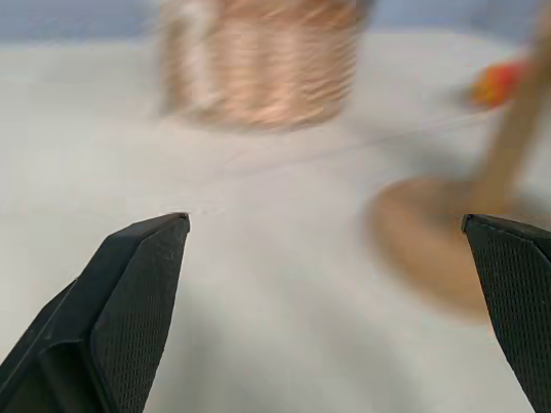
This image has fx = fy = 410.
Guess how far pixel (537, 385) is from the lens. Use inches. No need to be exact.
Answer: Estimated at 3 in.
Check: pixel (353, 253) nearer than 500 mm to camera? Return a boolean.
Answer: true
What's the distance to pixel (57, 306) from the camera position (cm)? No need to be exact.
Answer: It's roughly 6 cm from the lens.
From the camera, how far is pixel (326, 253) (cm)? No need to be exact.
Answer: It's 24 cm away.
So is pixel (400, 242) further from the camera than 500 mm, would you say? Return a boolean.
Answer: false
